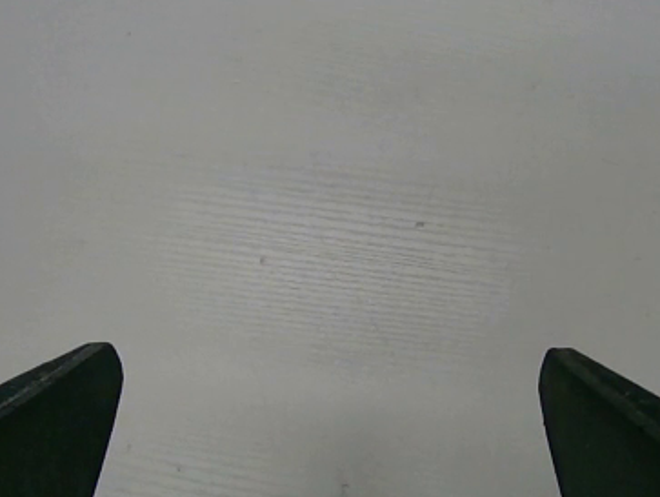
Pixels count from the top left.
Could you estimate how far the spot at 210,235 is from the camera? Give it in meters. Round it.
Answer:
Looks like 0.33 m.
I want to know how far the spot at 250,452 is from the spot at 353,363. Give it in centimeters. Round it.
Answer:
Somewhere around 6 cm.
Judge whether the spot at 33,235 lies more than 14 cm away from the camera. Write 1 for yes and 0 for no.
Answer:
1
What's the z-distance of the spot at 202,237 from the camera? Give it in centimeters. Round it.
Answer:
Approximately 33 cm.
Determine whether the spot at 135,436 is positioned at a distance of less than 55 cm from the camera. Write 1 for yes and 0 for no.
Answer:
1
